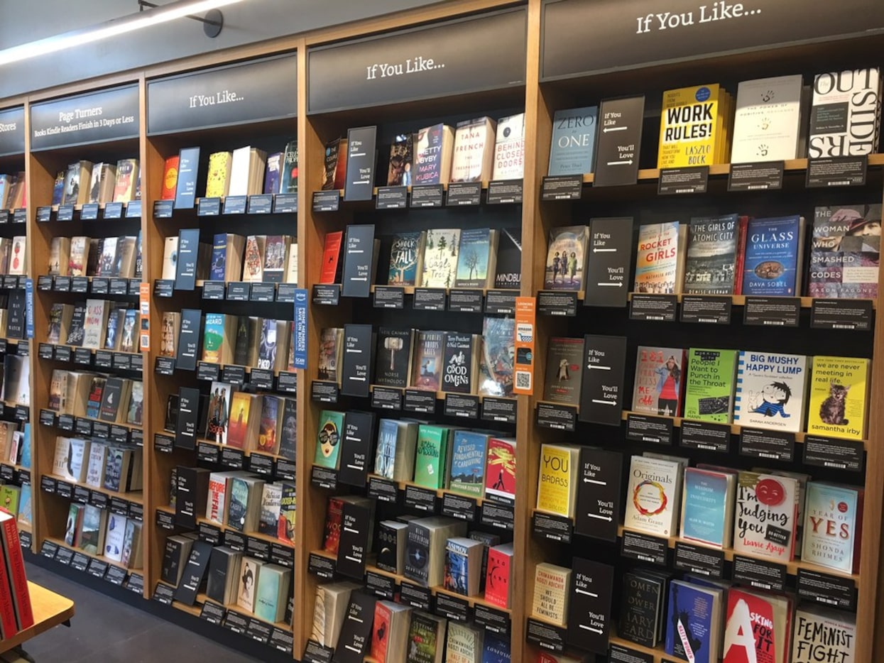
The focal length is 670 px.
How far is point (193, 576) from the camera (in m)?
3.633
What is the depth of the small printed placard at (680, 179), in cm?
228.9
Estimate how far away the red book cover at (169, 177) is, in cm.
374.2
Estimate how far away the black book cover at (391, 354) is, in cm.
302.3
